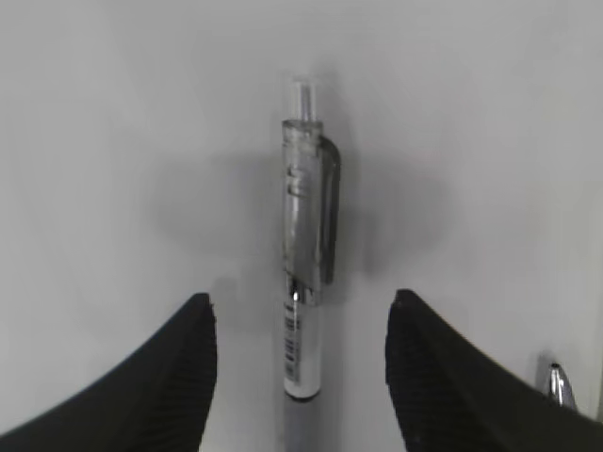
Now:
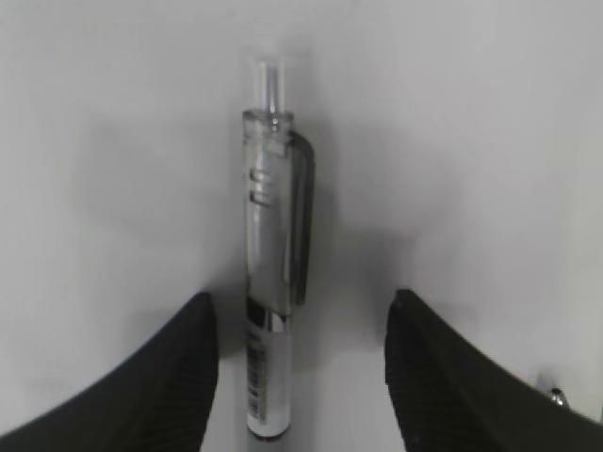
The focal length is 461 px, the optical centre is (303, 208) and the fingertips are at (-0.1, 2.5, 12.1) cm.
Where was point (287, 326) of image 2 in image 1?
[318, 301]
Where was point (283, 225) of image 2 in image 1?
[314, 213]
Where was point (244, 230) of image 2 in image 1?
[282, 217]
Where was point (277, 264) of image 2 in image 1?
[309, 245]
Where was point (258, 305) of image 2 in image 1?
[293, 280]
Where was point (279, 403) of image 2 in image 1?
[311, 368]
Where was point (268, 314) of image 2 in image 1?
[302, 289]
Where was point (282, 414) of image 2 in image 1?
[313, 378]
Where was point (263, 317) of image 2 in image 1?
[297, 291]
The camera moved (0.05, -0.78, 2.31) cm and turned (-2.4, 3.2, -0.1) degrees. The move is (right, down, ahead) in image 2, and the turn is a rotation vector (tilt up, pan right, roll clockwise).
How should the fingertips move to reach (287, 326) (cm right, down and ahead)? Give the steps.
Match in image 1: (318, 301)
Lens distortion: small
Corrected for the turn = (318, 301) rotated by (2.4, -3.2, 0.1) degrees = (292, 281)
Disparity in y = 281 - 326 = -45 px
Pixels from centre = 281 - 208 = 73 px
Depth = (focal length * move down - pixels from centre * move ahead) / disparity = (461 * (-0.78) - 73 * 2.31) / (-45) = (-359.58 - 168.63) / (-45) = -528.21 / (-45) = 11.7 cm
Right of the camera = (x - centre x) * depth / focal length = (287 - 303) * 11.7 / 461 = -0.4 cm
Down from the camera = (y - centre y) * depth / focal length = (326 - 208) * 11.7 / 461 = 3.0 cm
Offset = (right, down, depth) - fingertips = (-0.4, 3.0, 11.7) - (-0.1, 2.5, 12.1) = (-0.3, 0.5, -0.4) cm
Would the fingertips close on that exact spot? yes
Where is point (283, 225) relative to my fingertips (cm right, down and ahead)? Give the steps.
Match in image 1: (314, 213)
Lens distortion: small
Corrected for the turn = (314, 213) rotated by (2.4, -3.2, 0.1) degrees = (288, 194)
Disparity in y = 194 - 225 = -31 px
Pixels from centre = 194 - 208 = -14 px
Depth = (focal length * move down - pixels from centre * move ahead) / disparity = (461 * (-0.78) - (-14) * 2.31) / (-31) = (-359.58 - (-32.34)) / (-31) = -327.24 / (-31) = 10.6 cm
Right of the camera = (x - centre x) * depth / focal length = (283 - 303) * 10.6 / 461 = -0.5 cm
Down from the camera = (y - centre y) * depth / focal length = (225 - 208) * 10.6 / 461 = 0.4 cm
Offset = (right, down, depth) - fingertips = (-0.5, 0.4, 10.6) - (-0.1, 2.5, 12.1) = (-0.4, -2.1, -1.5) cm
Would the fingertips close on that exact spot? no
